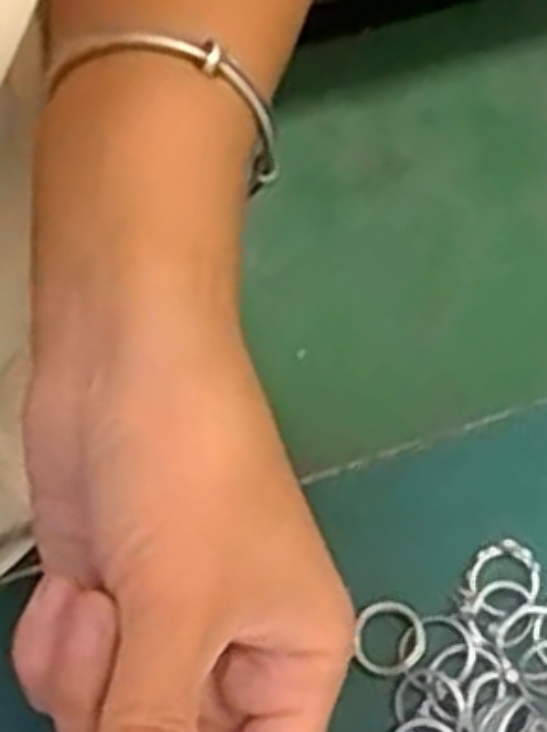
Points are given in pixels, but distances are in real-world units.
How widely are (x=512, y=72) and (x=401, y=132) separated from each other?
0.123 meters

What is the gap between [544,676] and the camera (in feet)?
1.060

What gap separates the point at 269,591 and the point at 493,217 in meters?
0.994

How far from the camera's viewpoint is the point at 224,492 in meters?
0.245

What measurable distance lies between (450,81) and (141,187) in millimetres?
988

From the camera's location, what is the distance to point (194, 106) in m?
0.300

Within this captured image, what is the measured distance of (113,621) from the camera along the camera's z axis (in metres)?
0.241

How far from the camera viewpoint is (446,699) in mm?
319

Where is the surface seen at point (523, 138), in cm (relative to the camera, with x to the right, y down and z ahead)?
(24.3, -21.8, 120.8)

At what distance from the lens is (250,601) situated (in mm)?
245

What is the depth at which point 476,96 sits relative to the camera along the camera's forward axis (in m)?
1.213

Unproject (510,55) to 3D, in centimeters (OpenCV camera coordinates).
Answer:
(23.0, -29.6, 121.3)

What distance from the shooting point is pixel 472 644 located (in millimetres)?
325

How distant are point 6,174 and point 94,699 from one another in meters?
0.176

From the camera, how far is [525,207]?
1200 millimetres

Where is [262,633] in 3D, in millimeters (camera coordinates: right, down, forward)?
(-2, 56, 252)
